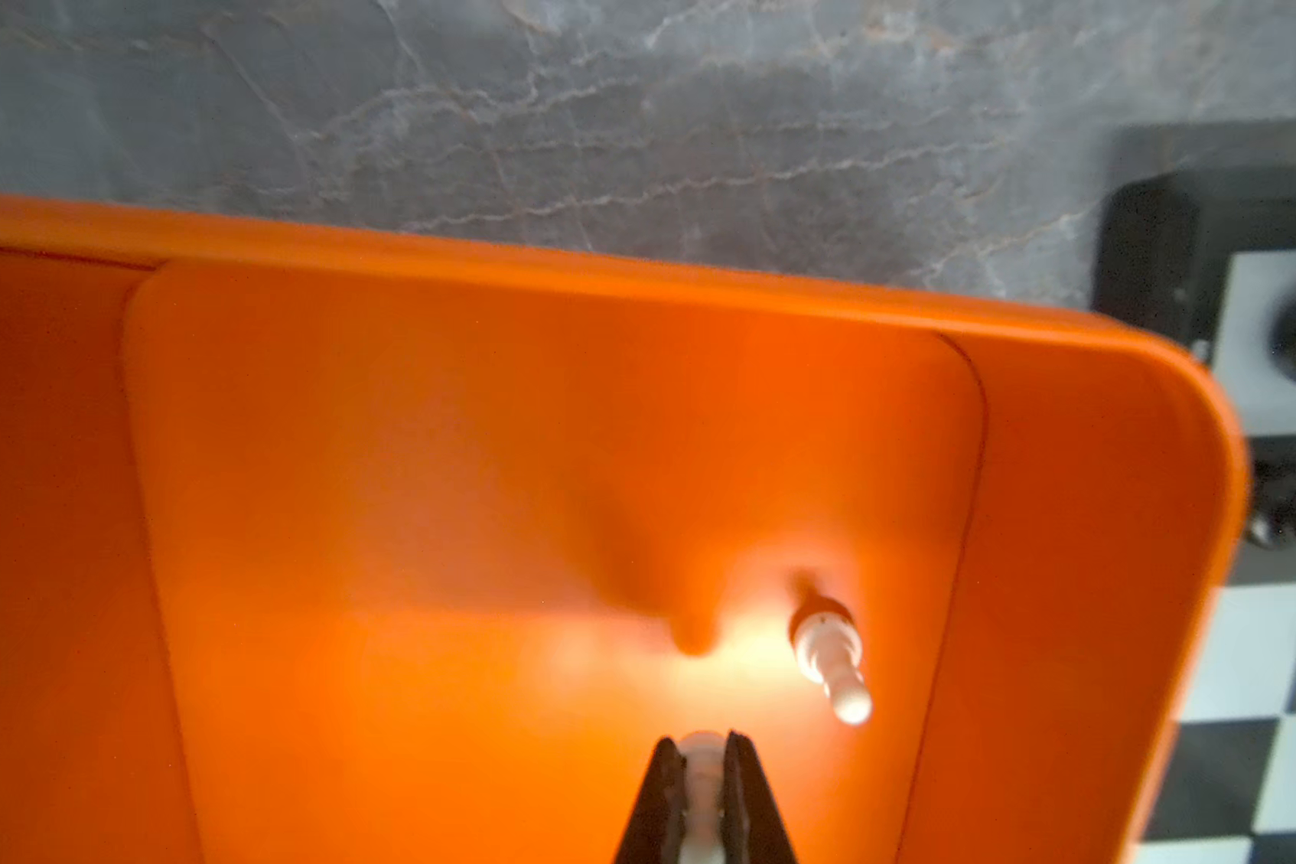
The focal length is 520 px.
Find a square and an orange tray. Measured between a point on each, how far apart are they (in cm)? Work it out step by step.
Square: at (1258, 620), depth ≈ 11.3 cm
Orange tray: at (412, 508), depth ≈ 11.4 cm
Gap in the image plane ≈ 18.8 cm
Depth gap = 11.4 - 11.3 = 0.1 cm
Straight-line distance = sqrt(gap in the image plane^2 + depth gap^2) = sqrt(18.8^2 + 0.1^2) = 18.8 cm
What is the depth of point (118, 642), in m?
0.11
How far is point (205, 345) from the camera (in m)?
0.10
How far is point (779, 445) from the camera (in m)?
0.11
